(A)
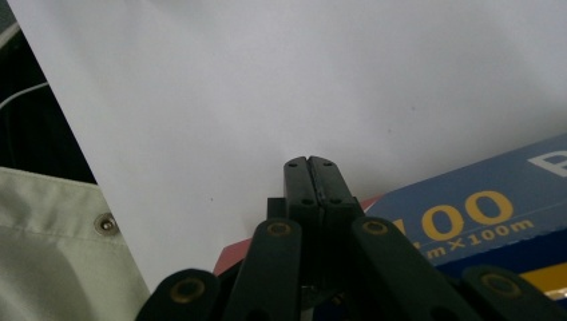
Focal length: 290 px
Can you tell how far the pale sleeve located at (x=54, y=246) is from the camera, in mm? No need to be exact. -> I'd say 196mm.
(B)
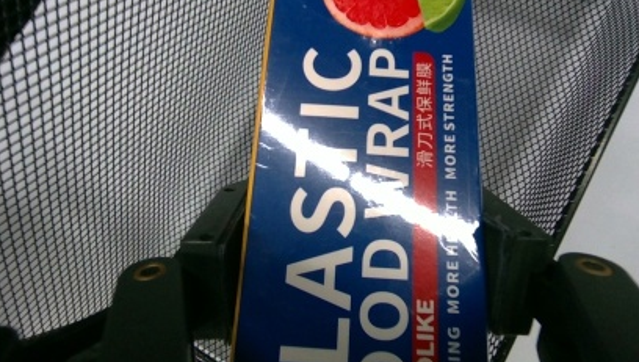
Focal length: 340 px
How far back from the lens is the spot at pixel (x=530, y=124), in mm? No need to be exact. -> Depth: 192mm.
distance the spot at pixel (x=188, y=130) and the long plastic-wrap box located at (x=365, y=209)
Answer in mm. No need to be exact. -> Around 188mm.
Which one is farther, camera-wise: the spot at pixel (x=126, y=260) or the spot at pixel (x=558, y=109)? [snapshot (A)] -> The spot at pixel (x=126, y=260), I'd say.
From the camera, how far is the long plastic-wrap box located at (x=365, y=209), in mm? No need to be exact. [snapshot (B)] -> It's 78mm away.
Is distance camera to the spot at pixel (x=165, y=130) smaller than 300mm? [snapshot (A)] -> yes
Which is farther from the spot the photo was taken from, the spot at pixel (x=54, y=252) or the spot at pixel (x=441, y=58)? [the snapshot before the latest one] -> The spot at pixel (x=54, y=252) lies farther out.
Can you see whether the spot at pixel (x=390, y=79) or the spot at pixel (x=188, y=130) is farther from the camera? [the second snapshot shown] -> The spot at pixel (x=188, y=130) is farther.
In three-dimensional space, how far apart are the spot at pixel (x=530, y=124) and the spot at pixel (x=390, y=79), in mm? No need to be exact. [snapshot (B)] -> Close to 148mm.
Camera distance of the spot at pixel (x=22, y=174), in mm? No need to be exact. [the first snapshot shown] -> I'd say 198mm.
